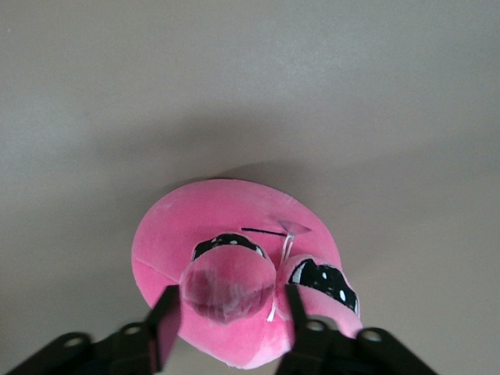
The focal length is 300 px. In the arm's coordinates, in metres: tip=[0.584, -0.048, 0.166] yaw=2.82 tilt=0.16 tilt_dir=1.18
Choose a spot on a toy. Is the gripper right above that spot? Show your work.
Toy: pixel (230, 240)
Spot straight below the gripper: (232, 298)
Offset right in the picture ≈ -0.002 m
Offset up in the picture ≈ 0.022 m
Picture right, in the arm's axes = (cos(yaw), sin(yaw)) = (cos(2.82), sin(2.82)) = (-0.949, 0.316)
Picture up, in the arm's axes = (-sin(yaw), cos(yaw)) = (-0.316, -0.949)
Move = offset right × picture right + offset up × picture up = -0.002 × (-0.949, 0.316) + 0.022 × (-0.316, -0.949) = (-0.005, -0.022) m
New position = tip + move = (0.584, -0.048) + (-0.005, -0.022) = (0.579, -0.070) m
Length of the move = √((-0.005)² + (-0.022)²) = 0.023 m
Lined up (within 0.02 m)? 0.023 ≥ 0.02, so no
